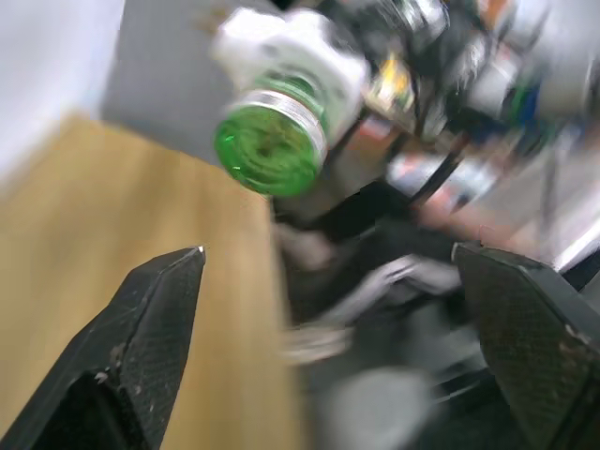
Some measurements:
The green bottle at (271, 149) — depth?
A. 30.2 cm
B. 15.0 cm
B. 15.0 cm
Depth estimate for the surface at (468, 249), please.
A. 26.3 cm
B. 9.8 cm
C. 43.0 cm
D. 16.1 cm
B. 9.8 cm
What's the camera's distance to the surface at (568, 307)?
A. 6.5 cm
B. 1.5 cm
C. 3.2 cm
A. 6.5 cm
